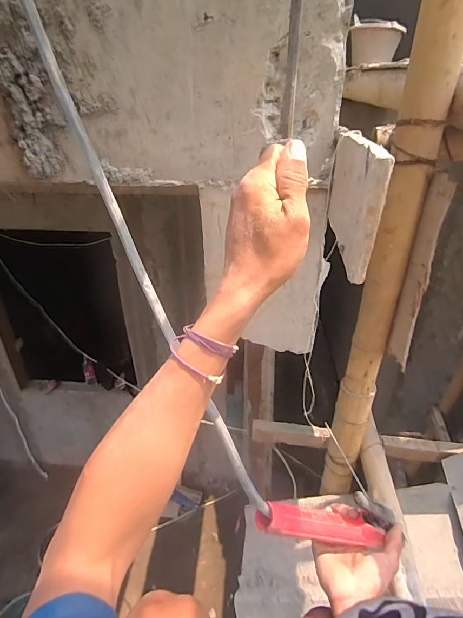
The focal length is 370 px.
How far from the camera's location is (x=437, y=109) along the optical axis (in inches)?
24.56

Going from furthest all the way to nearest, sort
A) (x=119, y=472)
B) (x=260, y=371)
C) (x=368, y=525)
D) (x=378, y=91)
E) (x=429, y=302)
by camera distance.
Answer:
(x=429, y=302), (x=260, y=371), (x=378, y=91), (x=368, y=525), (x=119, y=472)

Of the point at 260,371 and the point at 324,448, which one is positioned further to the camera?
the point at 260,371

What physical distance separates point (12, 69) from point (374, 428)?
1.194m

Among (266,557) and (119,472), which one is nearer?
(119,472)

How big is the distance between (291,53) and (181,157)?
0.187 metres

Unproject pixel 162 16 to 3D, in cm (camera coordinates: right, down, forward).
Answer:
(-7.0, -29.9, 38.3)

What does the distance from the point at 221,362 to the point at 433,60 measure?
618mm

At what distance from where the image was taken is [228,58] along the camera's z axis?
15.92 inches

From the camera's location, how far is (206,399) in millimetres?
299

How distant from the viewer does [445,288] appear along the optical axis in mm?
2123

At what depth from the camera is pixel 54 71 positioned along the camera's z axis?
1.122ft

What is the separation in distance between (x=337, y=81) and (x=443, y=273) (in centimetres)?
202.5

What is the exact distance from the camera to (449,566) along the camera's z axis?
37.46 inches

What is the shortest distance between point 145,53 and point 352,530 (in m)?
0.615

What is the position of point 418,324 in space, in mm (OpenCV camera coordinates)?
(1191, 101, 2381)

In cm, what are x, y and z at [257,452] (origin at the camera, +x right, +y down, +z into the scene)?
(11.0, 61.3, 160.4)

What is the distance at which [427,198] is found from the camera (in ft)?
2.388

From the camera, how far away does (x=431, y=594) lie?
2.957 feet

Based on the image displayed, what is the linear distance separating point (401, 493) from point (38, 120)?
1273mm

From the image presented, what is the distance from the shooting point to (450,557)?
0.968 m

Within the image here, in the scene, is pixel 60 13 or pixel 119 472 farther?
pixel 60 13

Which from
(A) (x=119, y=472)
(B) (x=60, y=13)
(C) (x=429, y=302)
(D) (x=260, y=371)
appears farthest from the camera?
(C) (x=429, y=302)
